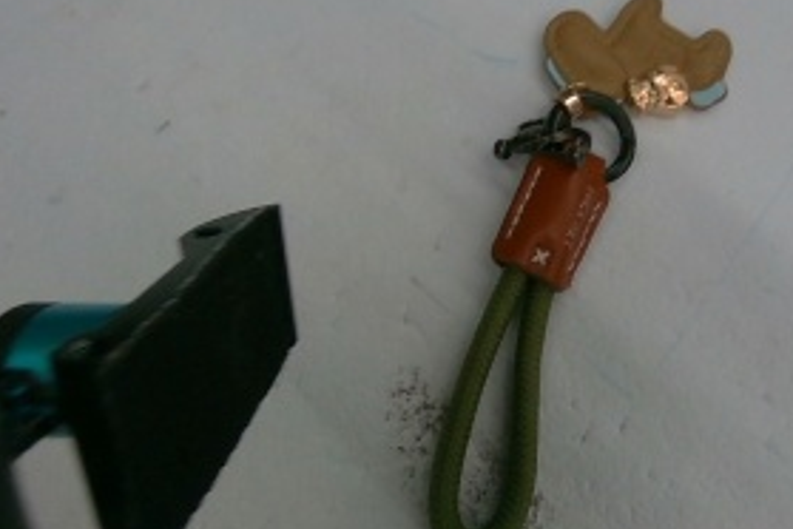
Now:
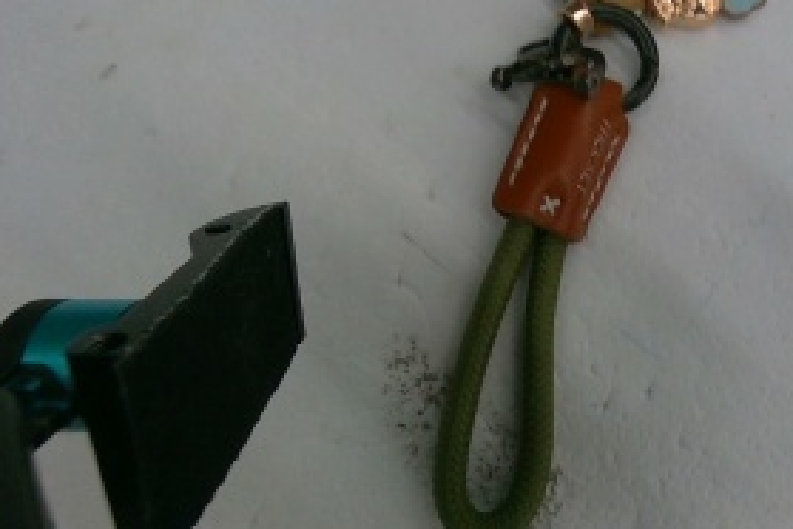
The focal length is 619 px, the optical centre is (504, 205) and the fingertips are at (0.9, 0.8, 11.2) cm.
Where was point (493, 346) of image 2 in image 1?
[487, 378]
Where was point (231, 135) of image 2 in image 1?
[266, 186]
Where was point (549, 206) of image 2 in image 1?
[541, 257]
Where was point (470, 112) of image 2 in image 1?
[474, 177]
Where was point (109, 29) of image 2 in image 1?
[167, 92]
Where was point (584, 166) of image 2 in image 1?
[570, 225]
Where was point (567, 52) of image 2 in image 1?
[559, 130]
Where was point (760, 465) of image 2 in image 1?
[719, 497]
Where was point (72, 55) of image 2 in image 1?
[133, 112]
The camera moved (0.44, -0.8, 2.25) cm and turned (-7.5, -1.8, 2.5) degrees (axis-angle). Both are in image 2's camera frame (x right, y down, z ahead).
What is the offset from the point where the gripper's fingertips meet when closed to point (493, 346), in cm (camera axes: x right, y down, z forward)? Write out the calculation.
Same point in image 1: (487, 378)
Lens distortion: small
Corrected for the turn = (487, 378) rotated by (7.5, 1.8, -2.5) degrees = (512, 293)
Disparity in y = 293 − 346 = -53 px
Pixels from centre = 293 − 205 = 88 px
Depth = (focal length × move down − pixels from centre × move ahead) ÷ disparity = (619 × (-0.8) − 88 × 2.25) ÷ (-53) = (-495.2 − 198) ÷ (-53) = -693.2 ÷ (-53) = 13.1 cm
Right of the camera = (x − centre x) × depth ÷ focal length = (493 − 504) × 13.1 ÷ 619 = -0.2 cm
Down from the camera = (y − centre y) × depth ÷ focal length = (346 − 205) × 13.1 ÷ 619 = 3.0 cm
Offset = (right, down, depth) − fingertips = (-0.2, 3.0, 13.1) − (0.9, 0.8, 11.2) = (-1.1, 2.2, 1.9) cm
Is that point where the fingertips would close? no
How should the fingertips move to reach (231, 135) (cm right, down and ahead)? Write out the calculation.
Same point in image 1: (266, 186)
Lens distortion: small
Corrected for the turn = (266, 186) rotated by (7.5, 1.8, -2.5) degrees = (283, 115)
Disparity in x = 283 − 231 = 52 px
Pixels from centre = 283 − 504 = -221 px
Depth = (focal length × move right − pixels from centre × move ahead) ÷ disparity = (619 × 0.44 − (-221) × 2.25) ÷ 52 = (272.36 − (-497.25)) ÷ 52 = 769.61 ÷ 52 = 14.8 cm
Right of the camera = (x − centre x) × depth ÷ focal length = (231 − 504) × 14.8 ÷ 619 = -6.5 cm
Down from the camera = (y − centre y) × depth ÷ focal length = (135 − 205) × 14.8 ÷ 619 = -1.7 cm
Offset = (right, down, depth) − fingertips = (-6.5, -1.7, 14.8) − (0.9, 0.8, 11.2) = (-7.4, -2.5, 3.6) cm
Is that point where the fingertips would close? no
